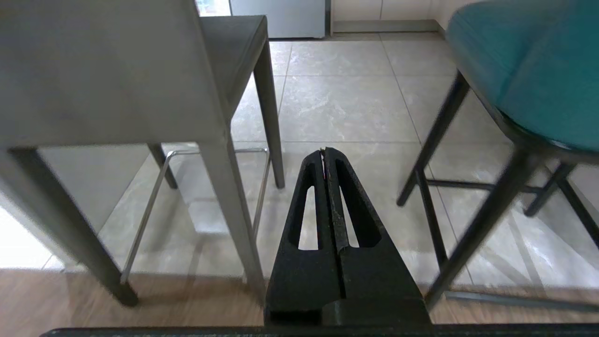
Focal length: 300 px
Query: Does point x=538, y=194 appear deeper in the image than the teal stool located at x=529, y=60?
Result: Yes.
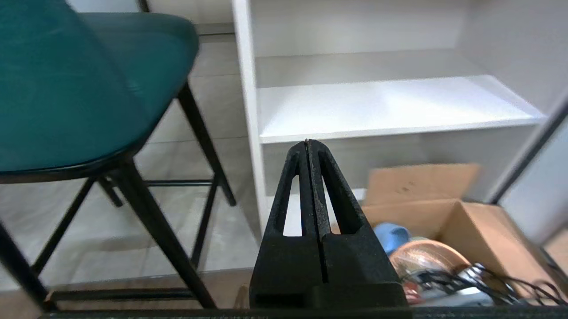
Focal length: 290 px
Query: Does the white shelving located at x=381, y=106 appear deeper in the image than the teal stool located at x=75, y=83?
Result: Yes.
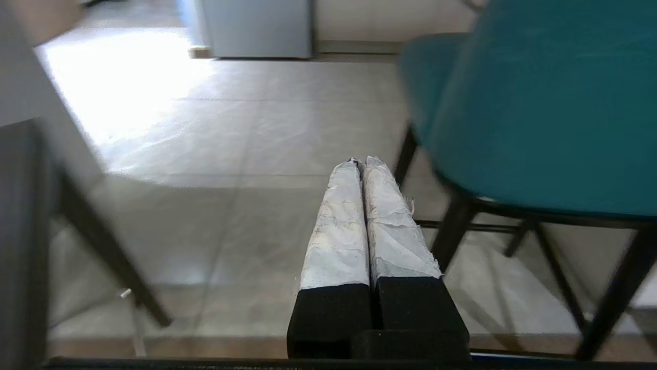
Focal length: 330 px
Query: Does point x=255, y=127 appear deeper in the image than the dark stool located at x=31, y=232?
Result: Yes.
